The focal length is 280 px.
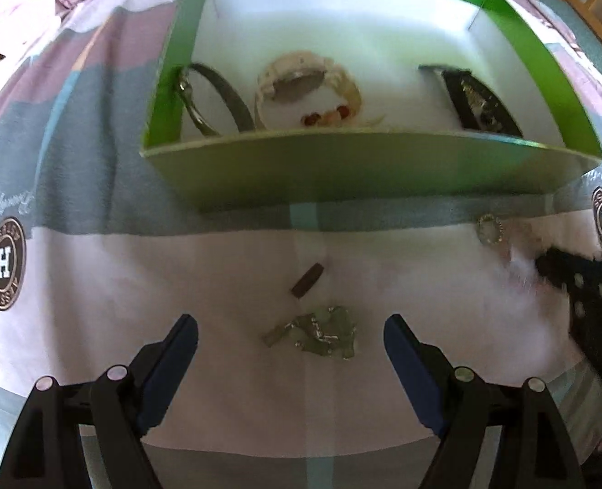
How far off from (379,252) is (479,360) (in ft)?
0.329

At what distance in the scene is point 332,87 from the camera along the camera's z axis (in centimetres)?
16.1

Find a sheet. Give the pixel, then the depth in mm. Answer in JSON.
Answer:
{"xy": [106, 272], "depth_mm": 143}

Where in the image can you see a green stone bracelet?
(321, 333)

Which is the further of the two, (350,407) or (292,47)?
(292,47)

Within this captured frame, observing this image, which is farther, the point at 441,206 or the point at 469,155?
the point at 441,206

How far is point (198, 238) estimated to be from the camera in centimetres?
15.2

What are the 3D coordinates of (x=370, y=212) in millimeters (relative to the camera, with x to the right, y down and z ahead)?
(41, -19, 160)

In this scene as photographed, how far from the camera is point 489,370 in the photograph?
14.1 centimetres

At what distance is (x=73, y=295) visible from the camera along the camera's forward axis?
13.7 centimetres

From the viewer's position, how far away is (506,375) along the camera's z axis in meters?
0.140

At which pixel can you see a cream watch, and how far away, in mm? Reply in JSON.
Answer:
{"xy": [303, 80], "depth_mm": 147}

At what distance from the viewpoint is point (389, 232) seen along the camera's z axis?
0.519ft

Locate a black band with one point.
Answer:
(221,89)

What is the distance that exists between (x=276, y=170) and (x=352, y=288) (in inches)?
3.00

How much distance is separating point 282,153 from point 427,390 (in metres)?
0.095

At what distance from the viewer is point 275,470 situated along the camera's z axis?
0.125 metres

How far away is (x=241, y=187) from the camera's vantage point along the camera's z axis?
12.7 cm

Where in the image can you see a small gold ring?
(490, 229)

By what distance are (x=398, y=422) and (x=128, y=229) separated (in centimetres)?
20.1

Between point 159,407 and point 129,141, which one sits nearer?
point 159,407

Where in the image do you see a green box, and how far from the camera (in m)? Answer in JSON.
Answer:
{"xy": [335, 167], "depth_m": 0.117}

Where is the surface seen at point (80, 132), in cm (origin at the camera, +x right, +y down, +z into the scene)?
(-17.0, -8.8, 15.5)
